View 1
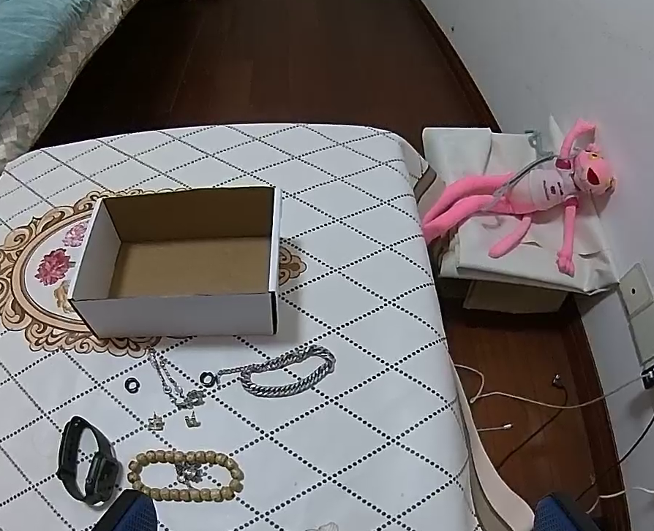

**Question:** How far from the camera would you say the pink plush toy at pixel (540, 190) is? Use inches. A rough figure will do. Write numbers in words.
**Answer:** thirty-two inches

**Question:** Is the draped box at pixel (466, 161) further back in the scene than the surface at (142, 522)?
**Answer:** yes

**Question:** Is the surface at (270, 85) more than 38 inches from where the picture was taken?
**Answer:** yes

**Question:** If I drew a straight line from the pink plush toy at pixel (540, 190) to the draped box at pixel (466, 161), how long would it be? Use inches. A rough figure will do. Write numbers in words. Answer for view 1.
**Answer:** seven inches

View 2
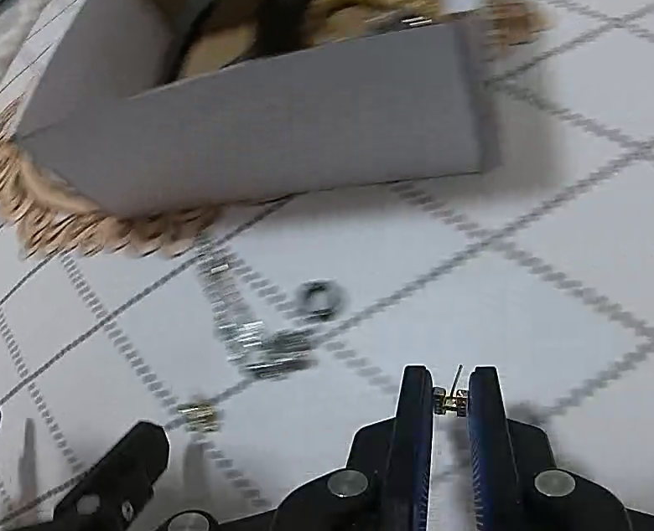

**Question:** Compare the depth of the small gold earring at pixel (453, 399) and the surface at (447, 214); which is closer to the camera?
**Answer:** the small gold earring at pixel (453, 399)

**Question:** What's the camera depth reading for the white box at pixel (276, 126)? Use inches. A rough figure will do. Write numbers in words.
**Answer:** six inches

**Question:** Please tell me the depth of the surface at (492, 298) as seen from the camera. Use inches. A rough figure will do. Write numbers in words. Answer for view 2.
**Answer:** six inches

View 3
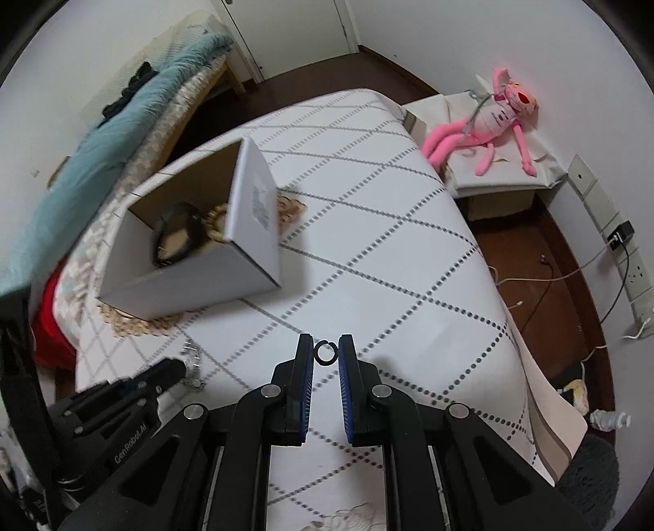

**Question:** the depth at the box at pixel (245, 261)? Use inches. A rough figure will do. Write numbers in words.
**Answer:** six inches

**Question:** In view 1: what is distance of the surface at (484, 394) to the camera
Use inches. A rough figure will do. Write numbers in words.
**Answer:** thirty-three inches

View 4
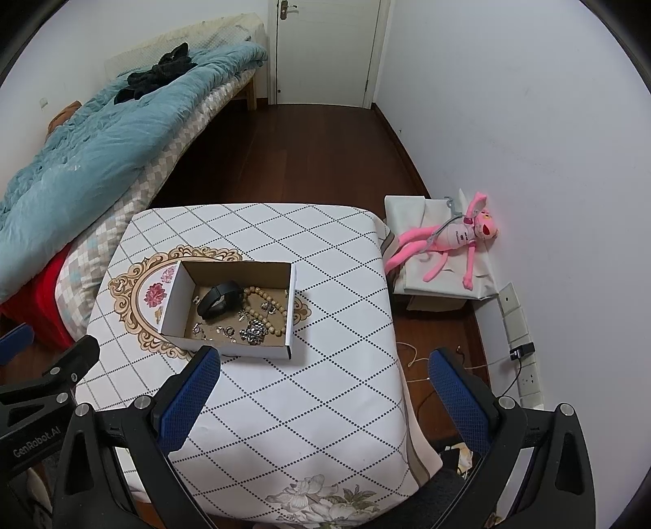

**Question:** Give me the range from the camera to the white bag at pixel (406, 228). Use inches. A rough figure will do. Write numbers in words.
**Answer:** thirty-three inches

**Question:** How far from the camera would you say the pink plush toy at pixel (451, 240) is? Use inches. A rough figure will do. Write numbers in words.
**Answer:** thirty inches

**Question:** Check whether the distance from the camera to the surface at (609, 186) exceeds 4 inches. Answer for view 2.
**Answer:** yes

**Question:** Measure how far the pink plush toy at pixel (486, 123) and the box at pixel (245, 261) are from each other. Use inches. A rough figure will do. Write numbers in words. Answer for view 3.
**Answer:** twenty-seven inches

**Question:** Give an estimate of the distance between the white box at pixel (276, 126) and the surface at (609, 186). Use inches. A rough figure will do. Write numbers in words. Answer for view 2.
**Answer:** four inches

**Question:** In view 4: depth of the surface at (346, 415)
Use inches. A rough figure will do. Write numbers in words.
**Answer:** twelve inches

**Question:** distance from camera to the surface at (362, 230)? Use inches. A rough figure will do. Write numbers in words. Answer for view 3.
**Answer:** eight inches

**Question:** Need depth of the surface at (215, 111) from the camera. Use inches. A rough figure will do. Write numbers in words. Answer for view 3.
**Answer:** sixty-two inches

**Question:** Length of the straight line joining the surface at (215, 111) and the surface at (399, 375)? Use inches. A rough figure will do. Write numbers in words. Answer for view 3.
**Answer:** eighty-seven inches

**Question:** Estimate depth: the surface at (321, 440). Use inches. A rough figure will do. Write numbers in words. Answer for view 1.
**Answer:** fourteen inches

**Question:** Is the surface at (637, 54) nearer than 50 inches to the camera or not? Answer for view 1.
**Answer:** yes

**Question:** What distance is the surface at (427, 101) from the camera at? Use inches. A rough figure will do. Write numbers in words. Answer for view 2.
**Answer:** five inches

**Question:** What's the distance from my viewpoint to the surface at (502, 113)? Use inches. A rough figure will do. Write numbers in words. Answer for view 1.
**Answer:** forty-eight inches

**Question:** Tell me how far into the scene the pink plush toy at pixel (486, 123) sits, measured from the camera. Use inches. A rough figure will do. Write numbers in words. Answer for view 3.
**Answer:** eighteen inches

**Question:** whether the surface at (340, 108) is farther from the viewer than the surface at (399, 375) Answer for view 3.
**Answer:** yes

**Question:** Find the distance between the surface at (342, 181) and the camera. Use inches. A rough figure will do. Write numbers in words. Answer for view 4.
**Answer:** fifty inches

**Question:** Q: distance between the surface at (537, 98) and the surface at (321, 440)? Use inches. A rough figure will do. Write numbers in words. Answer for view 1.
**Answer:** forty-one inches

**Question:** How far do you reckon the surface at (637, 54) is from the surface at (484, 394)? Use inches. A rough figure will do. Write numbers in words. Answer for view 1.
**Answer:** thirty inches

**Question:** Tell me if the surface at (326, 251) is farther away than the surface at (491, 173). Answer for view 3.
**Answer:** no

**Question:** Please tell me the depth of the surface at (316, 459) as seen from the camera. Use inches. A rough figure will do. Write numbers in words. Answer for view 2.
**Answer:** six inches

